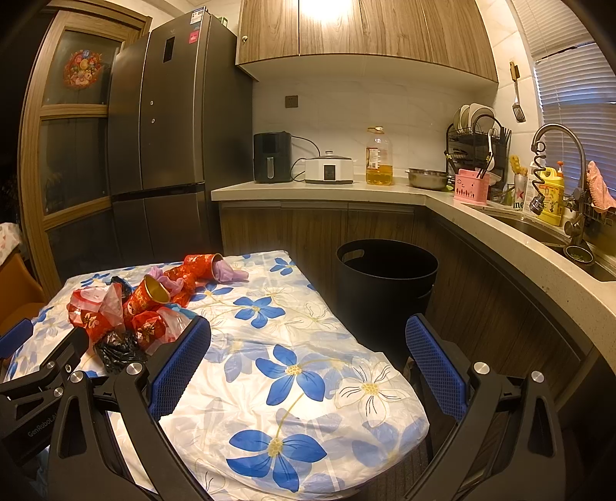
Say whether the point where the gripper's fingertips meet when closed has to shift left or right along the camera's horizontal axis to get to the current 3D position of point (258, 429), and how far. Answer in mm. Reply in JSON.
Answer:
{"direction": "left", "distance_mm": 56}

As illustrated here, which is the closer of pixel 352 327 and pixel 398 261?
pixel 352 327

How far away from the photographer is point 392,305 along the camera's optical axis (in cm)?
39.9

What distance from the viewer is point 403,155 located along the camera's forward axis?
1351 millimetres

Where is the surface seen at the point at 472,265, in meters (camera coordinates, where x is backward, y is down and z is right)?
(-0.530, 0.034, 0.451)

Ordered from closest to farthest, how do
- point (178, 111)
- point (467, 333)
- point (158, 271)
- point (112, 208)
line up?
point (158, 271)
point (467, 333)
point (178, 111)
point (112, 208)

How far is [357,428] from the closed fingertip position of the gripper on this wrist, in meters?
0.19

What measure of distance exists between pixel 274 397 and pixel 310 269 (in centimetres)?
87.2

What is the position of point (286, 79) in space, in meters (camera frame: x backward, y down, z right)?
(-1.282, -1.155, -0.134)

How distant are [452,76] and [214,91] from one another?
133.2 centimetres

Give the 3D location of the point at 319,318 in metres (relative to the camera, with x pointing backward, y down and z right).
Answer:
(-0.418, 0.119, 0.024)

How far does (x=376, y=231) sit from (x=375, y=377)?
799 millimetres

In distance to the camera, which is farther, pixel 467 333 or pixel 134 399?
pixel 467 333

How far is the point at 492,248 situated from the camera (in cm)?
39.8

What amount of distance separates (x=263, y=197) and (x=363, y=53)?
922 mm

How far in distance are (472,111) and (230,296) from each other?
1.38m

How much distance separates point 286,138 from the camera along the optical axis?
127.4 centimetres

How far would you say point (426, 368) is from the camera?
0.09 m

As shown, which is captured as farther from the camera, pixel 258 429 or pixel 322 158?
pixel 322 158

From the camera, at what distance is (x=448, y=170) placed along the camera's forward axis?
4.269 ft

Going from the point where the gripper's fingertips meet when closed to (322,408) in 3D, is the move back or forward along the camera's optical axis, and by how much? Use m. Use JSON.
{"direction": "forward", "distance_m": 0.110}

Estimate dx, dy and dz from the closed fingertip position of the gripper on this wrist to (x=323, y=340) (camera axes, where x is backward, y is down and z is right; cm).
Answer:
(-22.1, 9.9, 2.6)

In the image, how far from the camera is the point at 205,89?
823mm

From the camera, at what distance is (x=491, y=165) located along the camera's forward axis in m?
0.78

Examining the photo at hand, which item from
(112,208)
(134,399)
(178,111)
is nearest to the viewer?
(134,399)

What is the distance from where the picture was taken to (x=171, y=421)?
0.639ft

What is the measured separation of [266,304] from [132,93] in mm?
1304
